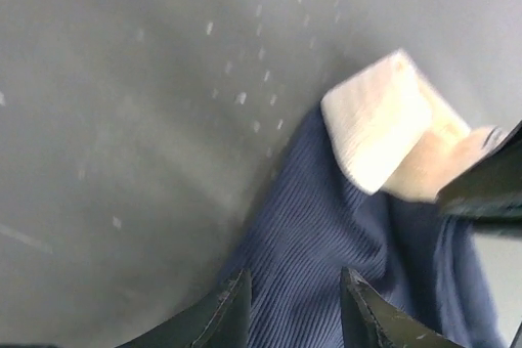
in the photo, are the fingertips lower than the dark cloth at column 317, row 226 Yes.
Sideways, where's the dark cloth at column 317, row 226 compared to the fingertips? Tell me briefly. Something like 1.0 centimetres right.
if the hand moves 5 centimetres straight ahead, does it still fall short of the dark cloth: No
